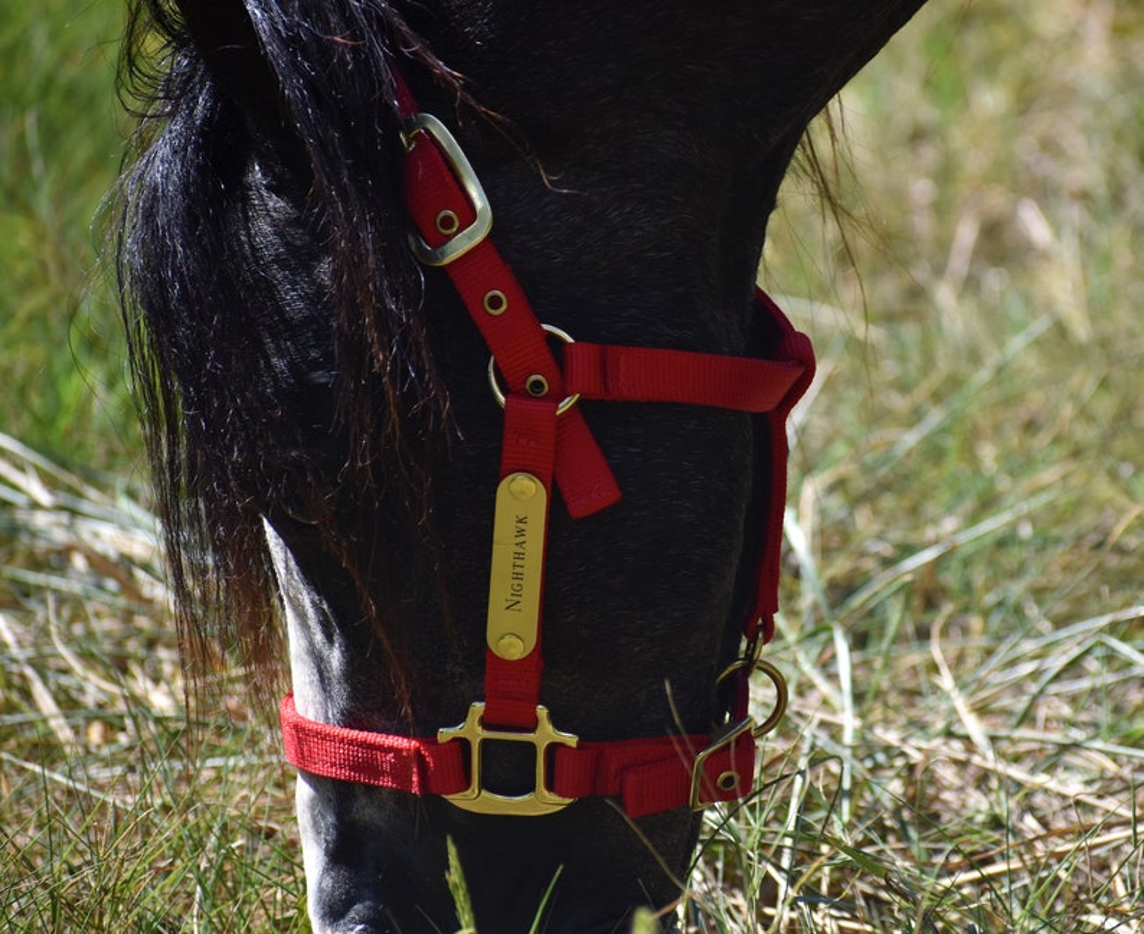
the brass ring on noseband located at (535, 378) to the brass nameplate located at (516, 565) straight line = 9 centimetres
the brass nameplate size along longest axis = 9 centimetres
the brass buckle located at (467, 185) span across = 4 centimetres
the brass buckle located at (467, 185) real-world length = 7 centimetres
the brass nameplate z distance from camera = 104 centimetres
